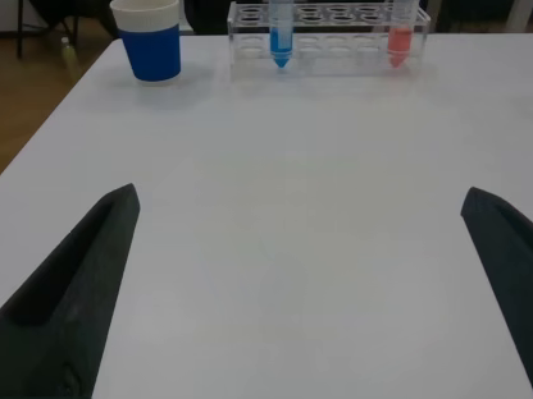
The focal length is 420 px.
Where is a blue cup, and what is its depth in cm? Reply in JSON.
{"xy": [145, 12], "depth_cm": 44.2}
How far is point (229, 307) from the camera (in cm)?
26.8
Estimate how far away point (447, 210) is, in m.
0.335
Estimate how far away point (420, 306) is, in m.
0.267
